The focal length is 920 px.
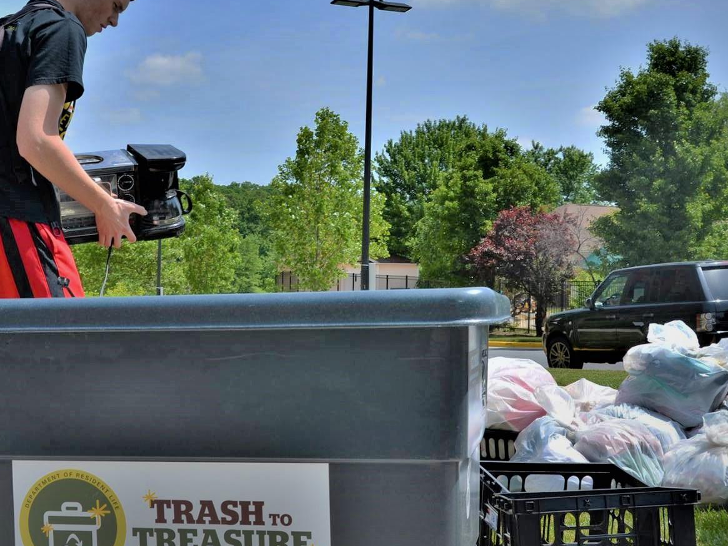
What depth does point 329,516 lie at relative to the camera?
1.19 m

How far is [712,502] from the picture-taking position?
4.30 meters

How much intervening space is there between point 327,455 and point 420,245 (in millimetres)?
42260

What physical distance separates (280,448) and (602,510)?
1767 millimetres

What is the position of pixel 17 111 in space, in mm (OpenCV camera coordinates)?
(-758, -354, 2005)

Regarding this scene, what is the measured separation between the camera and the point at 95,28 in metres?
2.19

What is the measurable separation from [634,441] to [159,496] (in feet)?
11.9

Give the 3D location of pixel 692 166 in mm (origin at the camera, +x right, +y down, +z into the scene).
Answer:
(10427, -3391, 29074)

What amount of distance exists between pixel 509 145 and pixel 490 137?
311 centimetres

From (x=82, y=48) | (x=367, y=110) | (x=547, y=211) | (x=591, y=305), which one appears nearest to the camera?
(x=82, y=48)

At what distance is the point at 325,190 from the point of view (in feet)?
82.7

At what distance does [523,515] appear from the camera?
2.72 m

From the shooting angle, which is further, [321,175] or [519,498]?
[321,175]

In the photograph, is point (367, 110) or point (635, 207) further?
point (635, 207)

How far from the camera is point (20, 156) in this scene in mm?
1954

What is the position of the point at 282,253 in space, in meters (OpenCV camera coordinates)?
(-2.26, -0.56, 25.65)

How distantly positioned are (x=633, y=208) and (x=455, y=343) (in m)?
30.2

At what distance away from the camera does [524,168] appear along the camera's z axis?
134ft

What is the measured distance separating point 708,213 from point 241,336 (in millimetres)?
30364

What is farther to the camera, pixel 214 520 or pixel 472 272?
pixel 472 272

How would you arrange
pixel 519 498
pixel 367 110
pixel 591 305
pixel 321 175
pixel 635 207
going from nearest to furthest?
pixel 519 498 → pixel 591 305 → pixel 367 110 → pixel 321 175 → pixel 635 207

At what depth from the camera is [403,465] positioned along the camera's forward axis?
117cm

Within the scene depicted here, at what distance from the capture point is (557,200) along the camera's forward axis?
44254 millimetres
